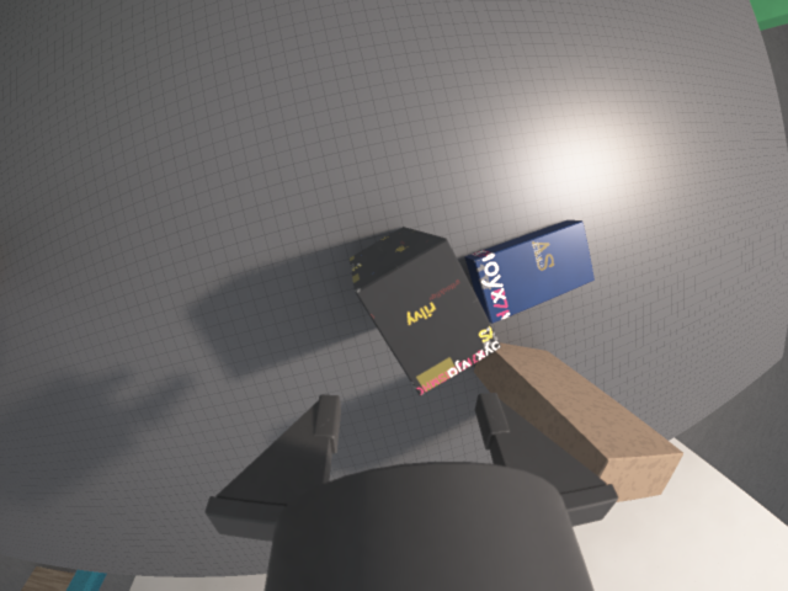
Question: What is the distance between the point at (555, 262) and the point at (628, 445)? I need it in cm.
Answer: 14.5

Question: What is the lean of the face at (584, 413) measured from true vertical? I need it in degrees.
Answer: 0

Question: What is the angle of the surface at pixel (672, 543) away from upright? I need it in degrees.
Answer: 0

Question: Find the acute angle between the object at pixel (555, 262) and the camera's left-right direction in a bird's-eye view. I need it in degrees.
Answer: 19

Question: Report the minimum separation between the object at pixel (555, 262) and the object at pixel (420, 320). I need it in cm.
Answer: 2.5

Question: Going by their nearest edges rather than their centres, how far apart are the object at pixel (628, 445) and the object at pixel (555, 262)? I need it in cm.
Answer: 1.9

